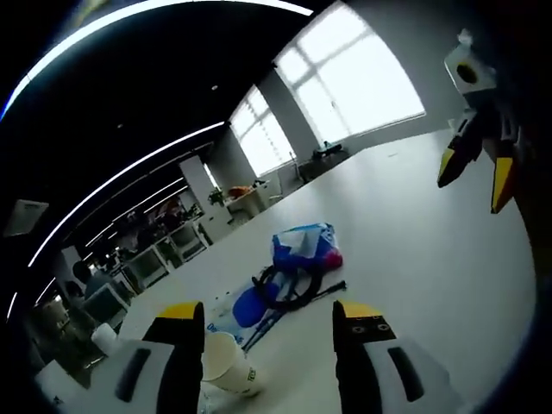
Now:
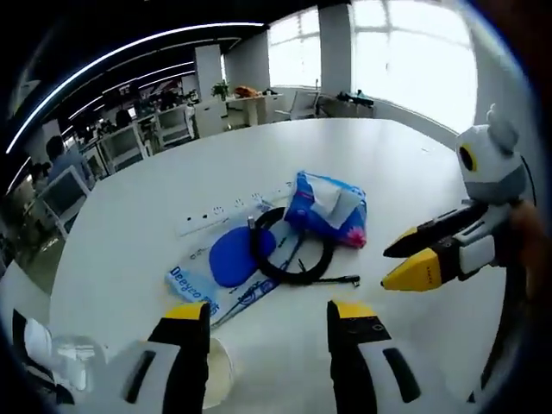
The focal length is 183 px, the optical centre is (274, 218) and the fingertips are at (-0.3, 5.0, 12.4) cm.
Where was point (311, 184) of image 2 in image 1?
[280, 237]
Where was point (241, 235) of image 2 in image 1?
[252, 292]
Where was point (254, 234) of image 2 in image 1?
[261, 287]
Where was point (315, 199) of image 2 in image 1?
[290, 246]
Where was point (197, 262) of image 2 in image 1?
[225, 317]
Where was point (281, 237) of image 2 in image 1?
[281, 283]
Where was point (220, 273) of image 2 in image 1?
[241, 318]
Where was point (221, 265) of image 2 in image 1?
[241, 313]
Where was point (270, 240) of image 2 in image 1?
[274, 287]
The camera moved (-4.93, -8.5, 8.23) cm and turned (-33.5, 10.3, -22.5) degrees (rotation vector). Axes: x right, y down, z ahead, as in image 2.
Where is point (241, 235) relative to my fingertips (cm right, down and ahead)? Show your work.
Same point in image 1: (252, 292)
Lens distortion: too large to triangulate
Depth ≈ 27.9 cm
Right of the camera = (x − centre x) × depth ÷ focal length = (241 − 274) × 27.9 ÷ 183 = -5.0 cm
Down from the camera = (y − centre y) × depth ÷ focal length = (235 − 218) × 27.9 ÷ 183 = 2.6 cm
From the fingertips = (right, down, depth) − fingertips = (-5.0, 2.6, 27.9) − (-0.3, 5.0, 12.4) = (-4.7, -2.4, 15.5) cm
Is that point where the fingertips would close? no
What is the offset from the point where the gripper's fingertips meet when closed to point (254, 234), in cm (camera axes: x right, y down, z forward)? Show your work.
Same point in image 1: (261, 287)
Lens distortion: too large to triangulate
Depth ≈ 27.6 cm
Right of the camera = (x − centre x) × depth ÷ focal length = (254 − 274) × 27.6 ÷ 183 = -3.0 cm
Down from the camera = (y − centre y) × depth ÷ focal length = (234 − 218) × 27.6 ÷ 183 = 2.4 cm
From the fingertips = (right, down, depth) − fingertips = (-3.0, 2.4, 27.6) − (-0.3, 5.0, 12.4) = (-2.7, -2.6, 15.2) cm
Is that point where the fingertips would close? no
